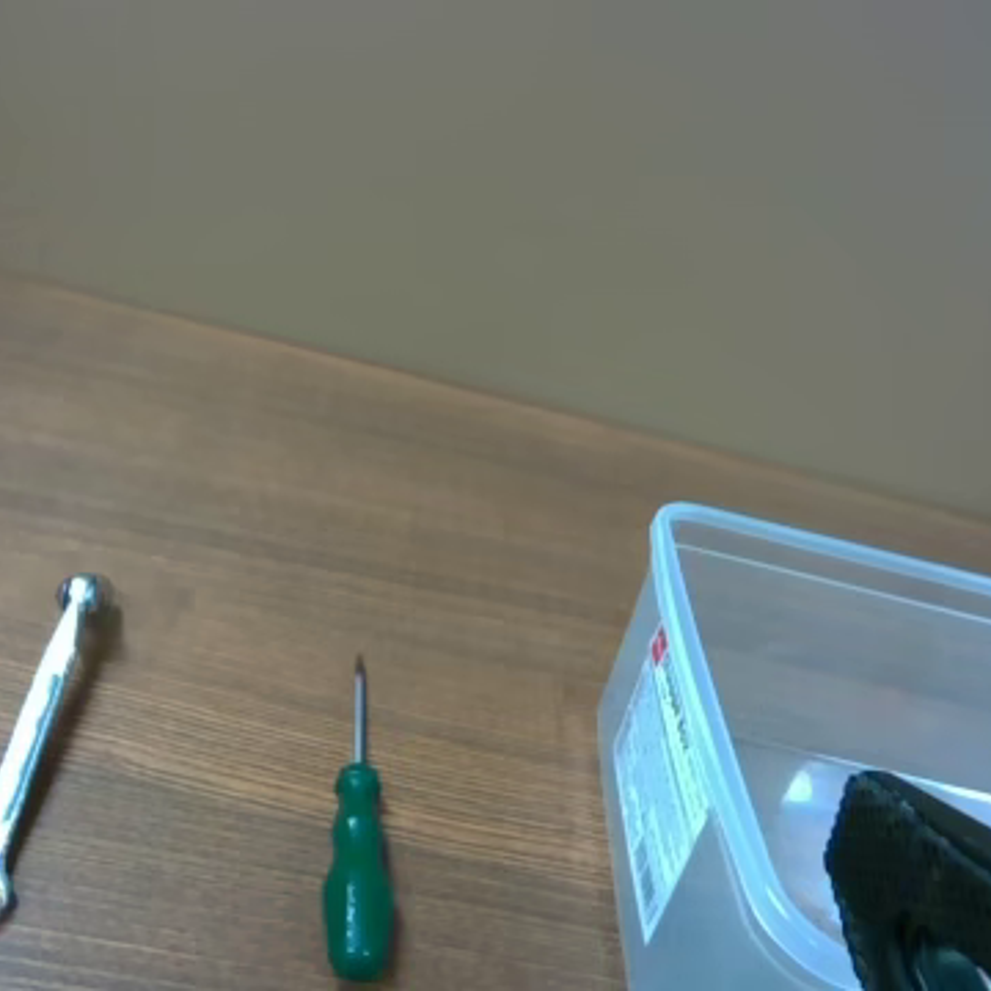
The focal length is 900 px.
If the robot picked up the silver wrench at pixel x=89, y=587, it would carry it to the screwdriver at pixel x=356, y=882 by moving it to the right in the frame.
In this shot, the vertical image direction of the screwdriver at pixel x=356, y=882 with respect to the silver wrench at pixel x=89, y=587 is down.
